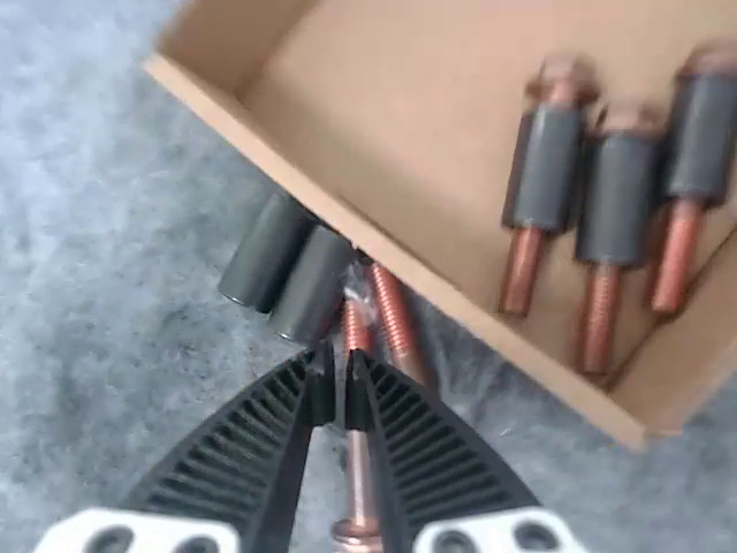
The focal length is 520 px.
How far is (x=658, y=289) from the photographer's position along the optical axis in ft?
0.46

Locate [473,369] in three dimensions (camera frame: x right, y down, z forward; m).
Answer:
(0.028, 0.028, 0.157)

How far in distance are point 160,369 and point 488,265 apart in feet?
0.37

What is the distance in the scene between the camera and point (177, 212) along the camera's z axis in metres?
0.18

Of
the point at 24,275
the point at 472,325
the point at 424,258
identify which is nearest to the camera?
the point at 472,325

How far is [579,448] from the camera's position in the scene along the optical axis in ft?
0.49

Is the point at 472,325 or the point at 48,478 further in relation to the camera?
the point at 48,478

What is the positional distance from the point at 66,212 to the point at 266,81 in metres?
0.09

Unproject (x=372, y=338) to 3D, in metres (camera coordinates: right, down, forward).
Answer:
(-0.002, 0.019, 0.161)

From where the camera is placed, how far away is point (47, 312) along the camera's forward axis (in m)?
0.18

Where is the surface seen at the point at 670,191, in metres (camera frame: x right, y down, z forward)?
(0.078, -0.023, 0.140)

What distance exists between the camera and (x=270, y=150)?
0.440ft

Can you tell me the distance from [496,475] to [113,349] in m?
0.14

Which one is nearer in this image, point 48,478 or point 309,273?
point 309,273

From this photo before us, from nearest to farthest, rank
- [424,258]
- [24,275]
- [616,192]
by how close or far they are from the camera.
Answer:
[616,192], [424,258], [24,275]

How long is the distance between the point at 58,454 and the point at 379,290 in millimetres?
125

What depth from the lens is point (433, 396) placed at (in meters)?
0.11

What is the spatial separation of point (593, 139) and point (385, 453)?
4.26 inches

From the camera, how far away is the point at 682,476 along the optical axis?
0.14 metres

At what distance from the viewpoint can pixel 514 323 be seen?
0.16 meters

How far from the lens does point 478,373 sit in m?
0.16

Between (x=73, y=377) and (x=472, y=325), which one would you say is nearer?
(x=472, y=325)
